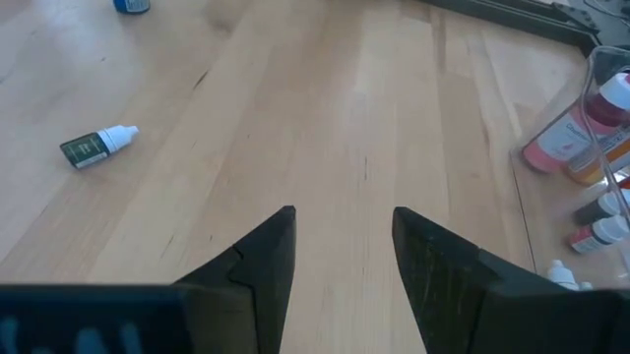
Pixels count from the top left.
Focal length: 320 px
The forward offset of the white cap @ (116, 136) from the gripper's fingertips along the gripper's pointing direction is 12.5 centimetres.
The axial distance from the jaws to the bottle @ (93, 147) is 11.3 centimetres.
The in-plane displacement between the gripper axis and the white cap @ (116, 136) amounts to 15.1 centimetres left and 0.4 centimetres up.
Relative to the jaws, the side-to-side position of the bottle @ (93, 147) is 16.2 centimetres left.
